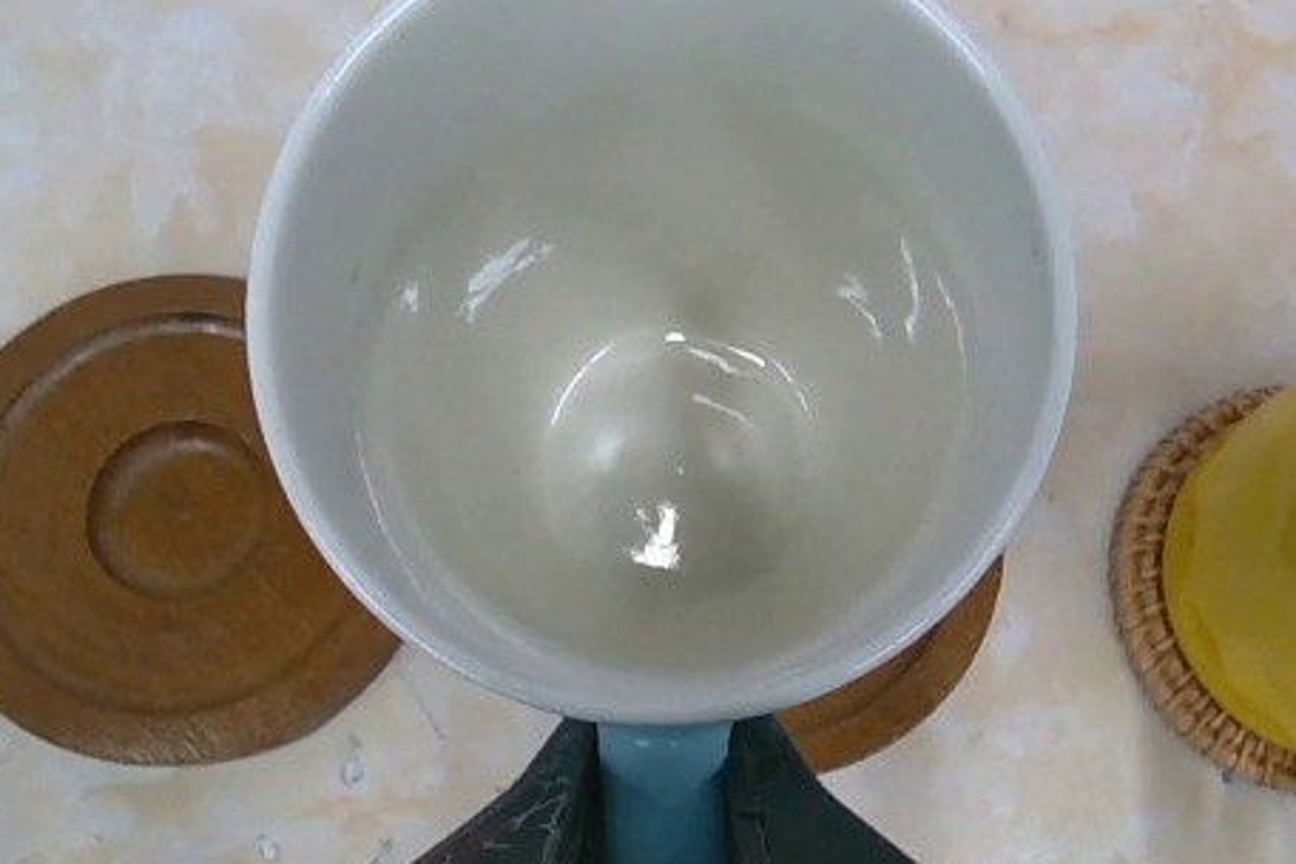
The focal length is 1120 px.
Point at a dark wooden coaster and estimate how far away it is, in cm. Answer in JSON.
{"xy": [129, 592], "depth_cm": 23.8}
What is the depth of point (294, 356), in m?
0.109
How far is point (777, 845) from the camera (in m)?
0.095
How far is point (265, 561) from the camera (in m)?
0.240
